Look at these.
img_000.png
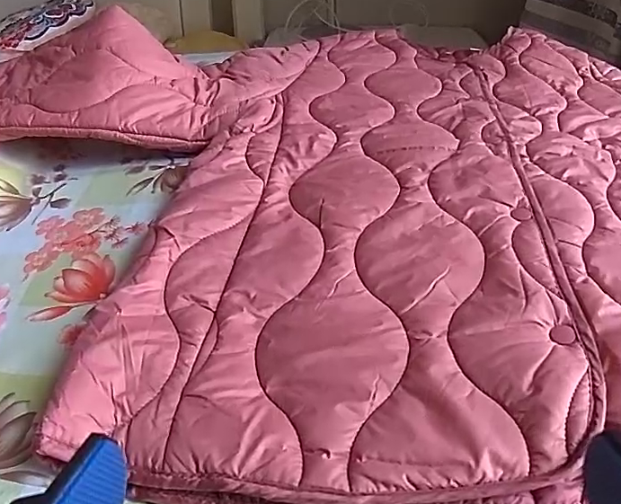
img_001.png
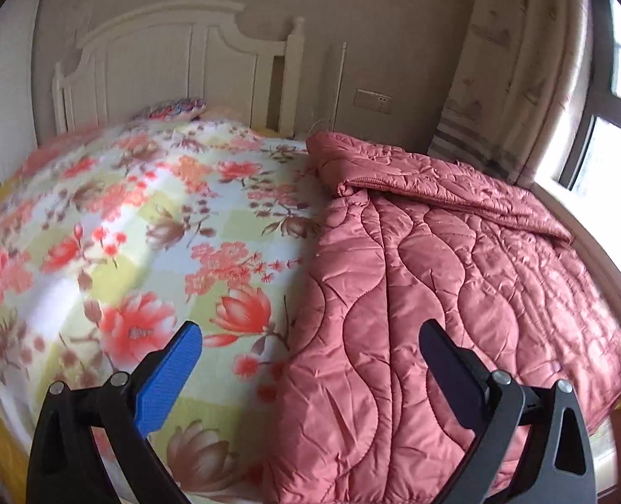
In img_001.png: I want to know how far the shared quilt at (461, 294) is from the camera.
0.228 meters from the camera.
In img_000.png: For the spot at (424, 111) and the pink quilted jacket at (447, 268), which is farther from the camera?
It's the spot at (424, 111).
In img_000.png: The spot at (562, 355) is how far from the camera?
Looks like 0.244 meters.
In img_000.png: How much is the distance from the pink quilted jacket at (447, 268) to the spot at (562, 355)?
I get 0.086 meters.
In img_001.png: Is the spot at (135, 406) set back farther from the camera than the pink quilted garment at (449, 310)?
No
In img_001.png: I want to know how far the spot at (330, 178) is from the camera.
0.331 meters from the camera.
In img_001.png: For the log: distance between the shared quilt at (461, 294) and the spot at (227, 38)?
Approximately 1.248 meters.
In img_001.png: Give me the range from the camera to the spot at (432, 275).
It's about 0.246 meters away.
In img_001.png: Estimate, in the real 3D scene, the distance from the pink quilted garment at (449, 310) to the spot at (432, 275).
About 0.045 meters apart.
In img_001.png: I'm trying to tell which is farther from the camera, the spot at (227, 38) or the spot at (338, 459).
The spot at (227, 38) is the more distant one.
